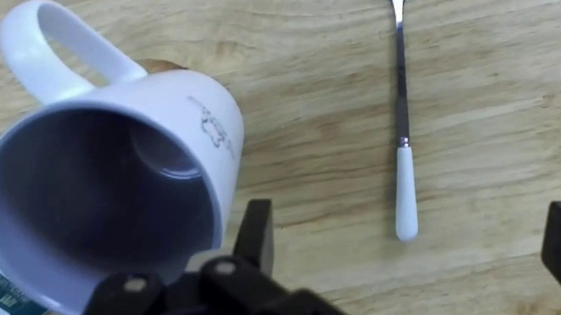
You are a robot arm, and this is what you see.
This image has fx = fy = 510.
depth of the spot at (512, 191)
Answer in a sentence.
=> I'd say 30.2 centimeters.
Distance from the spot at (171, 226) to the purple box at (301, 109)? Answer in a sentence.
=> I don't see a purple box.
